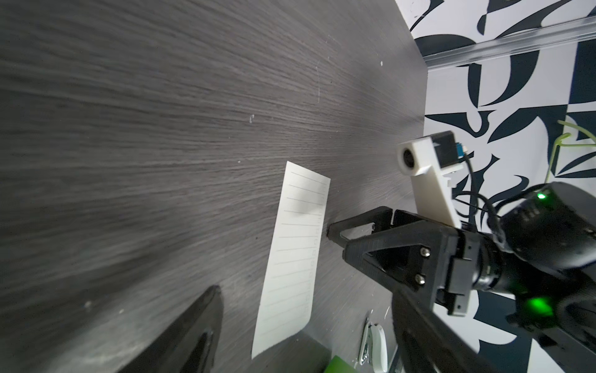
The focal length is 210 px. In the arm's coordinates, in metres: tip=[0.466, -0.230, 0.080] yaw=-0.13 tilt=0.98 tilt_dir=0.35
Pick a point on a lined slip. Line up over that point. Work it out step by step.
Lined slip: at (288, 286)
Spot straight below the gripper: (228, 260)
Error right in the picture ≈ 0.059 m
Error up in the picture ≈ -0.043 m
Picture right, in the arm's axes = (cos(yaw), sin(yaw)) = (cos(-0.13), sin(-0.13)) = (0.992, -0.130)
Picture up, in the arm's axes = (-sin(yaw), cos(yaw)) = (0.130, 0.992)
Move = error right × picture right + error up × picture up = 0.059 × (0.992, -0.130) + (-0.043) × (0.130, 0.992) = (0.053, -0.050) m
Goal = tip + move = (0.466, -0.230) + (0.053, -0.050) = (0.519, -0.280) m
Length of the move = √(0.053² + (-0.050)²) = 0.073 m
Lined up to begin with (within 0.02 m)? 0.073 ≥ 0.02, so no
